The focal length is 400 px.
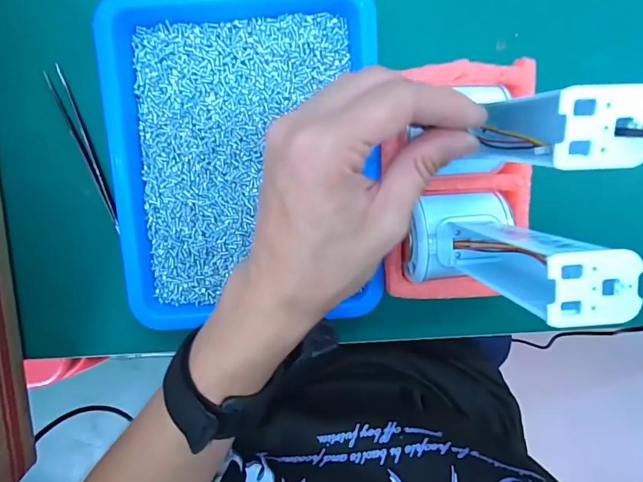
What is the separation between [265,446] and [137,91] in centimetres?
26.4

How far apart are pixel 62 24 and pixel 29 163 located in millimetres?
103

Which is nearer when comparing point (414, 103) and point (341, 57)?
point (414, 103)

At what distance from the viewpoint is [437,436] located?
0.903 feet

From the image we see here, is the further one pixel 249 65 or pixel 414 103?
pixel 249 65

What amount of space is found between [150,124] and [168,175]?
0.036 meters

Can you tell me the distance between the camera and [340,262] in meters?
0.159

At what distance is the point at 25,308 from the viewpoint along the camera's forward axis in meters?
0.295

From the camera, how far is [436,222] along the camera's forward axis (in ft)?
0.766

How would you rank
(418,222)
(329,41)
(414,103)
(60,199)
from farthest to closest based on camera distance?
(60,199), (329,41), (418,222), (414,103)

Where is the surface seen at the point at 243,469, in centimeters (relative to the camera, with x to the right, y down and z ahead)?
(-5.1, 14.8, 26.5)

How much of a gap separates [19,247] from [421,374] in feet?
1.123

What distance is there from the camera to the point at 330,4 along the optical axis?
250mm

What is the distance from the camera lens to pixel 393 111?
0.140 m

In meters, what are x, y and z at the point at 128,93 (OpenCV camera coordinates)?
(-0.126, -0.097, 0.252)

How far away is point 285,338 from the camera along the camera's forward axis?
0.179m

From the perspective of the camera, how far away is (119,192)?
0.252m

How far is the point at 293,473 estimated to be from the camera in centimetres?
27.8

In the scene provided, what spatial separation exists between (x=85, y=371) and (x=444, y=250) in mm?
590

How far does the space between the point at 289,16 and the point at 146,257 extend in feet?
0.612

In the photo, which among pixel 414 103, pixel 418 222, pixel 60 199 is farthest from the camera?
pixel 60 199

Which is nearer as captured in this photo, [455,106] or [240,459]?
[455,106]

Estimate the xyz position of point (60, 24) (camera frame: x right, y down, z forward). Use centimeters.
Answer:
(-18.0, -14.9, 26.2)
